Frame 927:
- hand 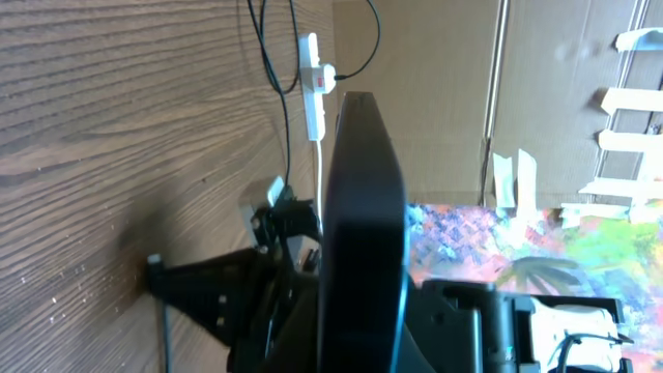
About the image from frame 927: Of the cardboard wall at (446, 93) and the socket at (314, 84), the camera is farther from the cardboard wall.
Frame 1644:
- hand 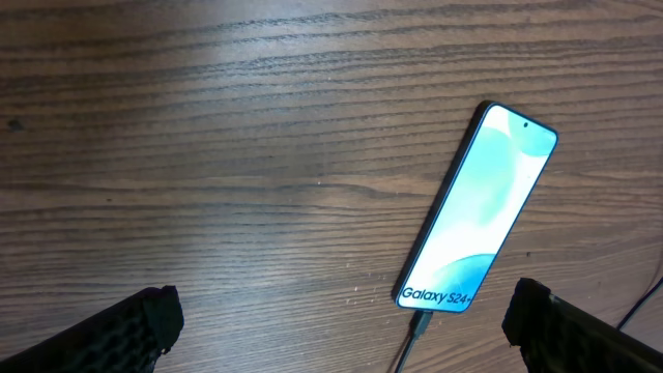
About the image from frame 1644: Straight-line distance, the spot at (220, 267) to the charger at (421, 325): 166 millimeters.
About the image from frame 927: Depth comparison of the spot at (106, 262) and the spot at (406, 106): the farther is the spot at (406, 106).
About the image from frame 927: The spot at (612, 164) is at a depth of 946 millimeters.
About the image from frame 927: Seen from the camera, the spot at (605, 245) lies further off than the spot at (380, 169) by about 980 millimeters.
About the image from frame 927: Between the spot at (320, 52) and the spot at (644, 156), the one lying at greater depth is the spot at (644, 156).
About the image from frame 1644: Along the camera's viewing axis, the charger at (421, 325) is 267 millimeters out.
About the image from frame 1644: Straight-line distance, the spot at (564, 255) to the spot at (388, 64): 262 millimeters.
